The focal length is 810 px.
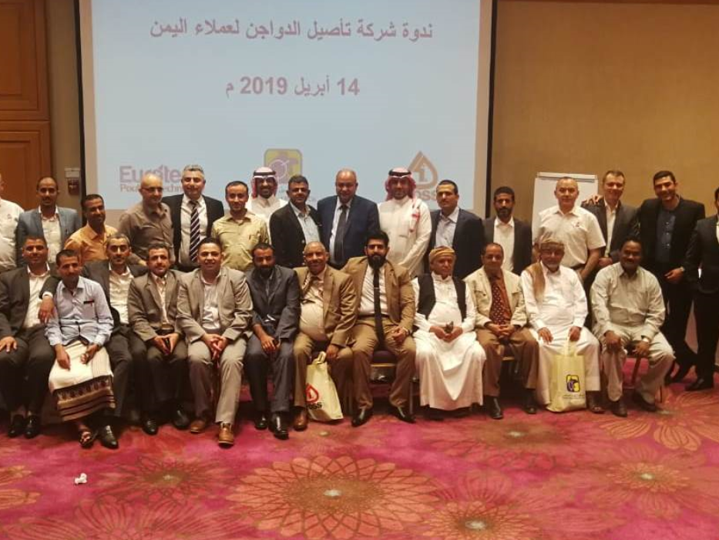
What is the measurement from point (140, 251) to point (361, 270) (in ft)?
4.58

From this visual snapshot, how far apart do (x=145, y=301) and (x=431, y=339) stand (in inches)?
67.1

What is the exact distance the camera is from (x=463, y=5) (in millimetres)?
6570

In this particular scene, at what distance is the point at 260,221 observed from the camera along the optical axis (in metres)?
5.13

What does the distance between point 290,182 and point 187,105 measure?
1.66 metres

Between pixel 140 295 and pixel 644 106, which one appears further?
pixel 644 106

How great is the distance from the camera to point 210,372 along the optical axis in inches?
178

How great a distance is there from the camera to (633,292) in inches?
201

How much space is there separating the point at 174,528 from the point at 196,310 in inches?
61.8

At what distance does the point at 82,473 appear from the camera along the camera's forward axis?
3.90 meters

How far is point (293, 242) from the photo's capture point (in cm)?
519

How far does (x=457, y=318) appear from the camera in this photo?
497 cm

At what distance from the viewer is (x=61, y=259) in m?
4.41

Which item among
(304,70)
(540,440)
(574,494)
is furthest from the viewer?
(304,70)

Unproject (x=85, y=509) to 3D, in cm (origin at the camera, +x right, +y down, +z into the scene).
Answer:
(-120, 105, 351)

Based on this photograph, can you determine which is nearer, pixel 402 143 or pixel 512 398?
pixel 512 398

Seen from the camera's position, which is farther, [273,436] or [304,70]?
[304,70]

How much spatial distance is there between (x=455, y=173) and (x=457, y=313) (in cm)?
208

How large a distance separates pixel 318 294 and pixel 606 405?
1.92 metres

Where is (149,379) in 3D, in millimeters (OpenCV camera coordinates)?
(-1190, 623, 4542)

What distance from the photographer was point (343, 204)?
5277 millimetres

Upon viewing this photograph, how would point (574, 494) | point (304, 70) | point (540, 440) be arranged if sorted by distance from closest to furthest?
point (574, 494), point (540, 440), point (304, 70)

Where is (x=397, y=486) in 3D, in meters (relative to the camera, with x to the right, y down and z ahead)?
(0.18, 1.02, 3.81)
